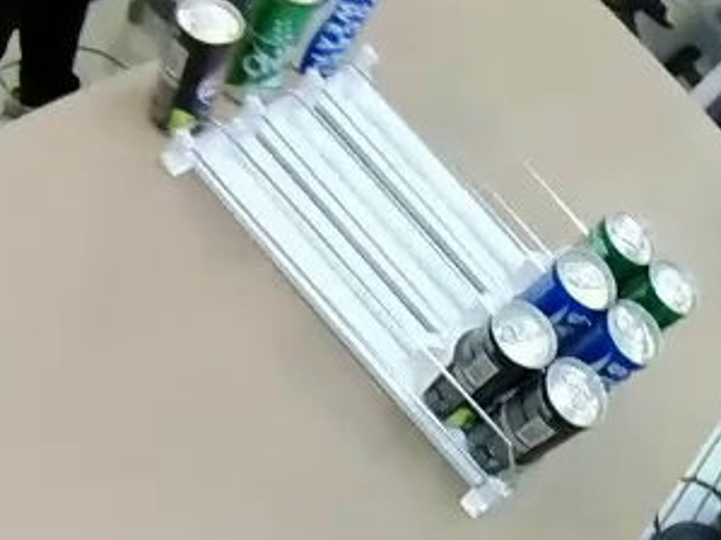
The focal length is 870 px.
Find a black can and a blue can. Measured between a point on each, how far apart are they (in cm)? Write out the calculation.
Black can: at (558, 403), depth: about 59.5 cm
Blue can: at (575, 292), depth: about 62.8 cm
Difference across the image: about 8.1 cm
Depth difference = 62.8 - 59.5 = 3.3 cm
Distance = sqrt(difference across the image^2 + depth difference^2) = sqrt(8.1^2 + 3.3^2) = 8.7 cm
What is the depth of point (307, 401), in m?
0.64
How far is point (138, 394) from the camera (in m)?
0.58
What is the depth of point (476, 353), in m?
0.61
